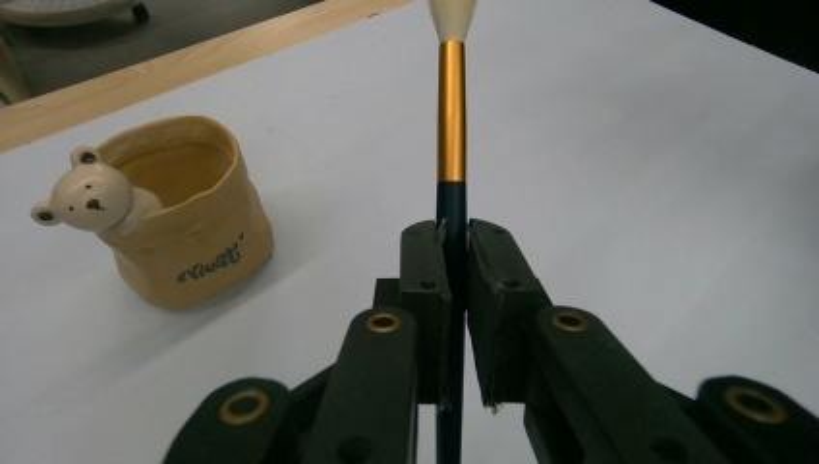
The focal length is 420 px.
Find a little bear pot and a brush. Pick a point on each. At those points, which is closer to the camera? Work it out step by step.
Little bear pot: pixel (180, 217), depth ≈ 19.1 cm
Brush: pixel (449, 116), depth ≈ 9.0 cm
Compare the depths: 9.0 < 19.1
Closer: brush
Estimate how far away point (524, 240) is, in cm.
27.5
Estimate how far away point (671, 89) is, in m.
0.372
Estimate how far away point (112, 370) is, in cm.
22.0
